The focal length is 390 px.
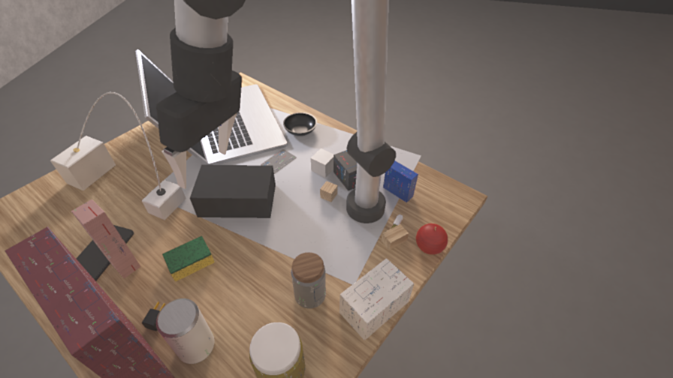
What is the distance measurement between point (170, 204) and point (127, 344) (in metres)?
0.484

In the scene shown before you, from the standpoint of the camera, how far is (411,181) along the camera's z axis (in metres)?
0.891

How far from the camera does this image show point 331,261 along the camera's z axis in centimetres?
82.9

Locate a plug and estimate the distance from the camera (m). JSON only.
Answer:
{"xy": [152, 317], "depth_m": 0.711}

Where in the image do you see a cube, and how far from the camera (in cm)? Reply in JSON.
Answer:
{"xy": [328, 191], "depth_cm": 92.6}

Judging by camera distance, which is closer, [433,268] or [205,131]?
[205,131]

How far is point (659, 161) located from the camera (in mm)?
2166

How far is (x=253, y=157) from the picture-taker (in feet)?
3.456

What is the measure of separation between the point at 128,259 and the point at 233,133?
1.504 ft

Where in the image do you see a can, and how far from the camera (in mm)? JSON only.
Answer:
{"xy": [185, 331], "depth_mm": 600}

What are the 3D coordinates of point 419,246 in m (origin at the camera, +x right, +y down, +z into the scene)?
(0.177, 0.123, 0.825)

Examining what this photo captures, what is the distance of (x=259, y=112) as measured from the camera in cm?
117.2

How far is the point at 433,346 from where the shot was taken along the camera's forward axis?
1446mm

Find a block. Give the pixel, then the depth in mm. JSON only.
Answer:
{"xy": [322, 163], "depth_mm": 973}

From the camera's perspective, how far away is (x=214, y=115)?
1.642ft

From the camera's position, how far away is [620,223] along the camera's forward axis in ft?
6.107

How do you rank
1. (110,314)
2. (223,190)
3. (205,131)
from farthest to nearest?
1. (223,190)
2. (205,131)
3. (110,314)

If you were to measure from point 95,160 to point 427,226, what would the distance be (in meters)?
0.821

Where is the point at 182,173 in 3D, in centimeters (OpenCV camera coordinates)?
(-20.6, -2.1, 51.9)

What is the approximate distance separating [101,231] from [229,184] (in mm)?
275

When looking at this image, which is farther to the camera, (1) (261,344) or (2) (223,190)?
(2) (223,190)
